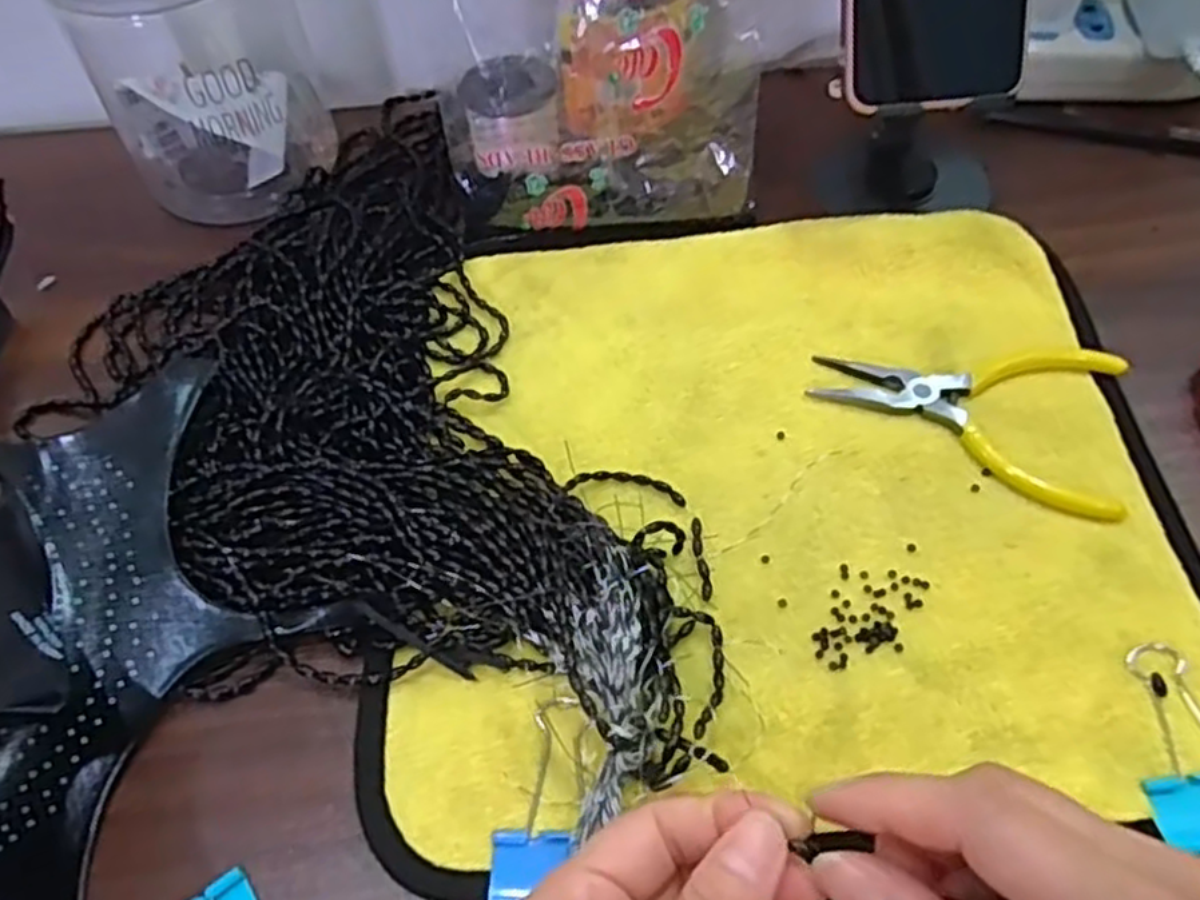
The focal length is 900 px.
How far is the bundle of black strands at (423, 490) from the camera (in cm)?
35.3
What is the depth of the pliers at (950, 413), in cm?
35.6
